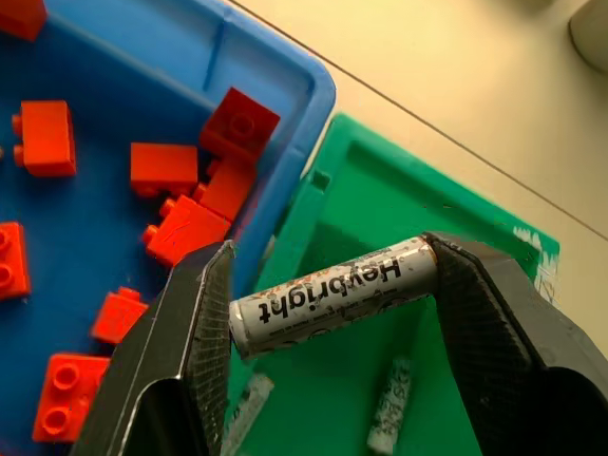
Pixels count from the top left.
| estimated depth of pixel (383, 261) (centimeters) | 9.7 |
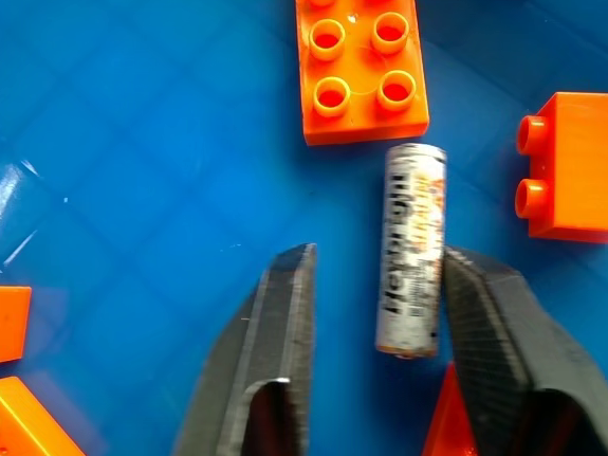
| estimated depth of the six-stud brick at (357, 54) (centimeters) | 10.7 |
